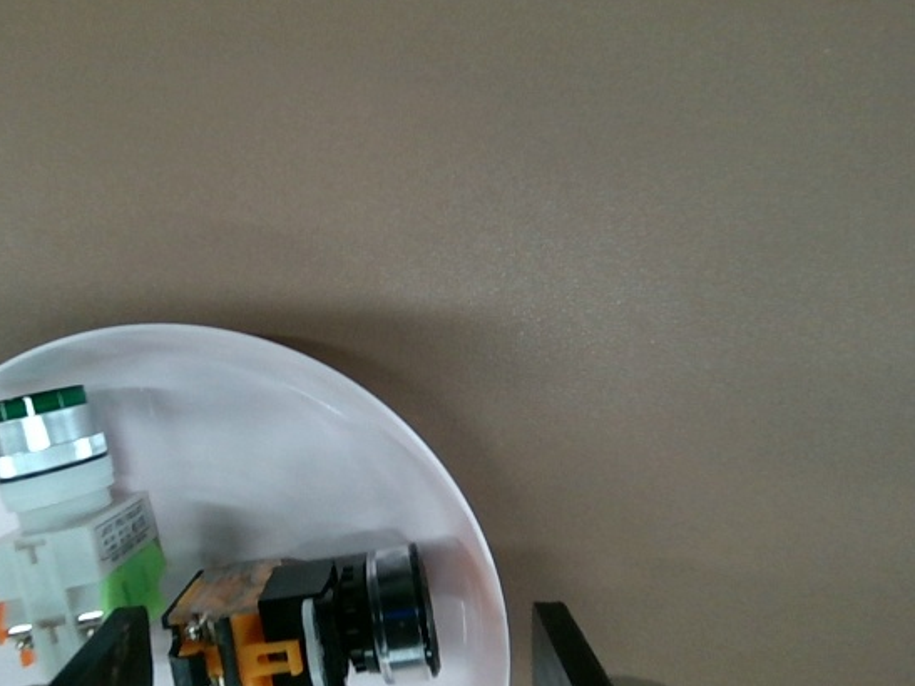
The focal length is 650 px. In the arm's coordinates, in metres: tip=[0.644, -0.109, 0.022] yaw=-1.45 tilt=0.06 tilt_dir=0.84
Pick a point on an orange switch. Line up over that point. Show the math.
Orange switch: at (300, 634)
Going straight down, the gripper lands at: (340, 616)
Error right in the image ~ -0.009 m
Error up in the image ~ -0.003 m
Image right, in the arm's axes = (cos(yaw), sin(yaw)) = (cos(-1.45), sin(-1.45)) = (0.121, -0.993)
Image up, in the arm's axes = (-sin(yaw), cos(yaw)) = (0.993, 0.121)
Move = error right * image right + error up * image up = -0.009 * (0.121, -0.993) + (-0.003) * (0.993, 0.121) = (-0.004, 0.009) m
Target = tip + move = (0.644, -0.109) + (-0.004, 0.009) = (0.640, -0.100) m
Distance to move = sqrt((-0.004)**2 + 0.009**2) = 0.010 m
Lined up before the move (within 0.02 m)? 0.010 < 0.02, so yes
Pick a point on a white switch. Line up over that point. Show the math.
White switch: at (61, 509)
Going straight down, the gripper lands at: (340, 616)
Error right in the image ~ -0.071 m
Error up in the image ~ 0.028 m
Image right, in the arm's axes = (cos(yaw), sin(yaw)) = (cos(-1.45), sin(-1.45)) = (0.121, -0.993)
Image up, in the arm's axes = (-sin(yaw), cos(yaw)) = (0.993, 0.121)
Move = error right * image right + error up * image up = -0.071 * (0.121, -0.993) + 0.028 * (0.993, 0.121) = (0.019, 0.074) m
Target = tip + move = (0.644, -0.109) + (0.019, 0.074) = (0.663, -0.035) m
Distance to move = sqrt(0.019**2 + 0.074**2) = 0.076 m
Lined up before the move (within 0.02 m)? 0.076 >= 0.02, so no
